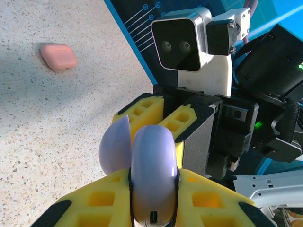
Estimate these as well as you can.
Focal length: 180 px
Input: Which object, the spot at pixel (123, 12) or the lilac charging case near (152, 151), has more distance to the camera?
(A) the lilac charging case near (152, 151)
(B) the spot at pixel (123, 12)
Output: B
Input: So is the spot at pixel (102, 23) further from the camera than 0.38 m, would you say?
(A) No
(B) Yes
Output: B
